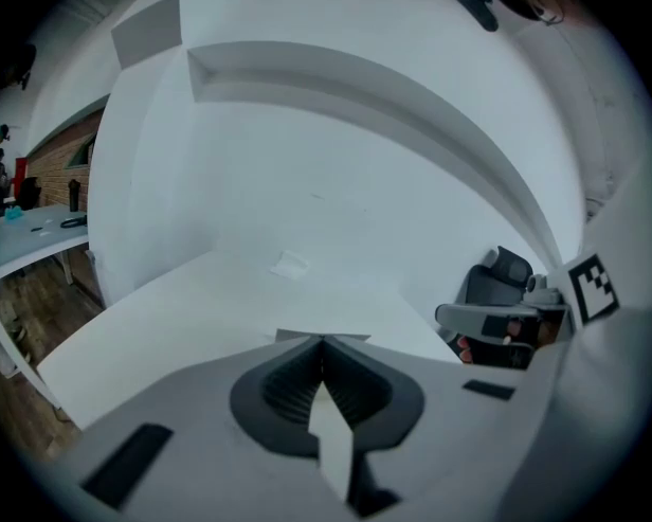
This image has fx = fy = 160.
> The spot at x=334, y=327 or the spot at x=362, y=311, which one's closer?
spot at x=334, y=327
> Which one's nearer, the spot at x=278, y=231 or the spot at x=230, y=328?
spot at x=230, y=328
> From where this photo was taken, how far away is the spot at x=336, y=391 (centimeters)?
8.9
